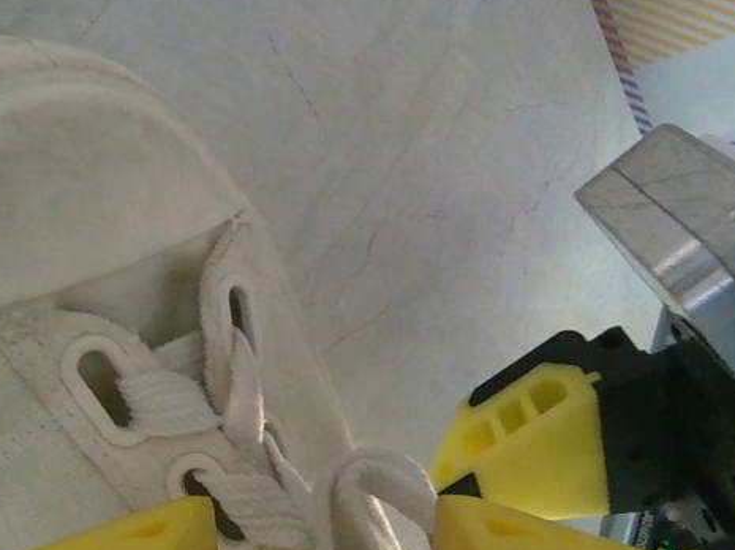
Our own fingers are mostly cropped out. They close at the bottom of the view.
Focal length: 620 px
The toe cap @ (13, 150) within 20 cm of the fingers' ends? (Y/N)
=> Y
